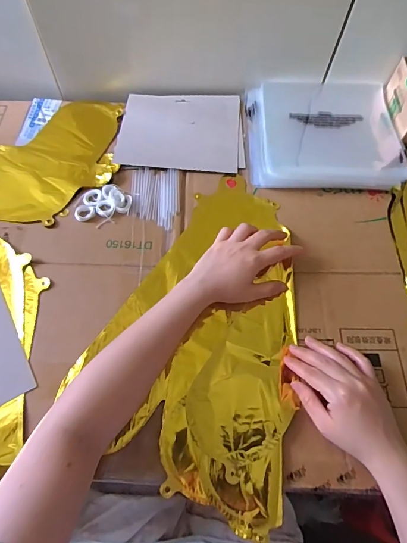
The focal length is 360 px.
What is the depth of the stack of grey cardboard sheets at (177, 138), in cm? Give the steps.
Edge pixels: (116, 136), (240, 139)
True size ≈ 19.9 cm
Size in the image = sqrt((240 - 116)^2 + (139 - 136)^2) = 124 px
Depth = focal length * true size / size in the image = 360 * 19.9 / 124 = 57.8 cm
